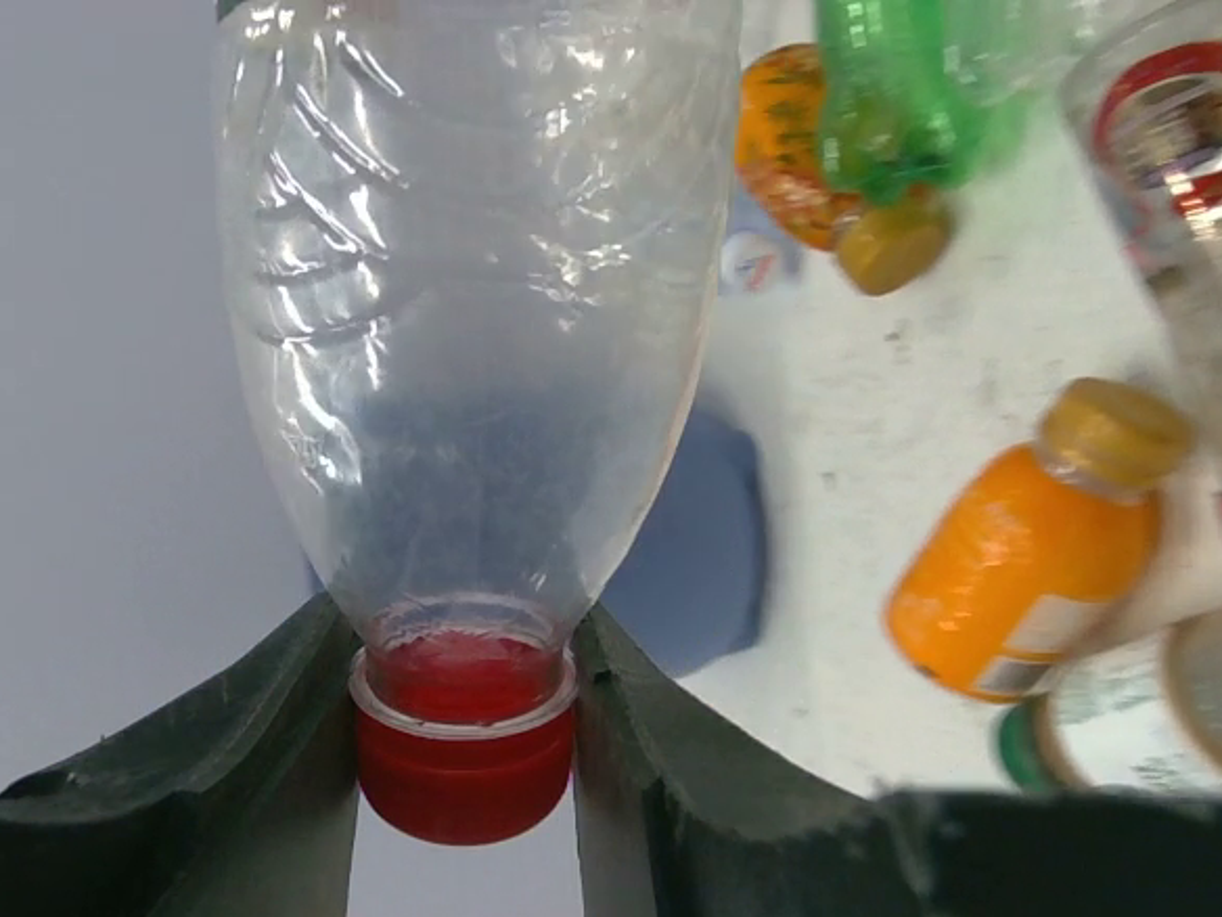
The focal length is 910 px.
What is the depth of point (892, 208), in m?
0.366
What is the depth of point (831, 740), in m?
0.530
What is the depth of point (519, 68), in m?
0.091
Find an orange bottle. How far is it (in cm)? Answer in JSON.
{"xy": [1045, 539], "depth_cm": 29.9}
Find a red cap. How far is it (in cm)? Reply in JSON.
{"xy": [459, 779], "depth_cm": 10.7}
